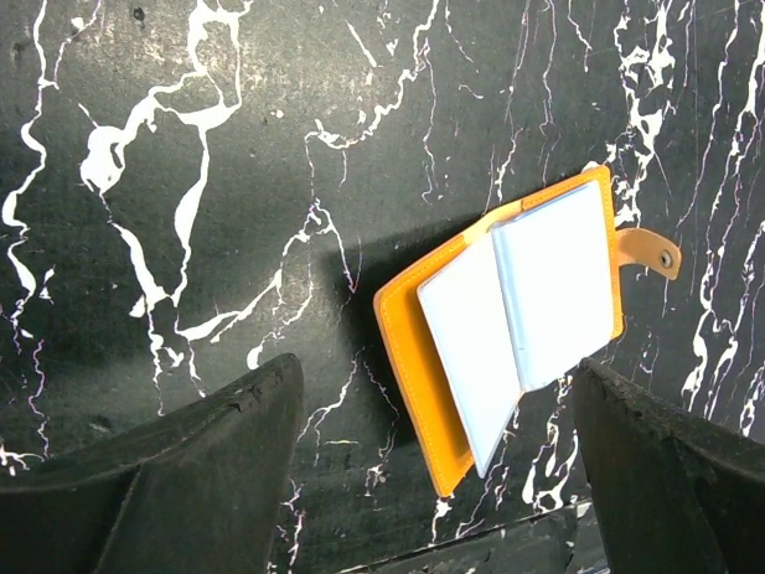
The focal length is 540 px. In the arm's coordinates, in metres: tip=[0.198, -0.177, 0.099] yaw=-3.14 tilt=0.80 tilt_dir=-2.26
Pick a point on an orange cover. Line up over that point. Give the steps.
Orange cover: pixel (397, 306)
Going straight down, the gripper lands at: (321, 295)
Error right in the image ≈ 0.016 m
Error up in the image ≈ 0.001 m
Image right, in the arm's axes = (cos(yaw), sin(yaw)) = (cos(-3.14), sin(-3.14)) = (-1.000, -0.002)
Image up, in the arm's axes = (-sin(yaw), cos(yaw)) = (0.002, -1.000)
Move = error right × image right + error up × image up = 0.016 × (-1.000, -0.002) + 0.001 × (0.002, -1.000) = (-0.016, -0.001) m
New position = tip + move = (0.198, -0.177) + (-0.016, -0.001) = (0.182, -0.178) m
Length of the move = √((-0.016)² + (-0.001)²) = 0.016 m
Lined up before moving (within 0.02 m)? 0.016 < 0.02, so yes
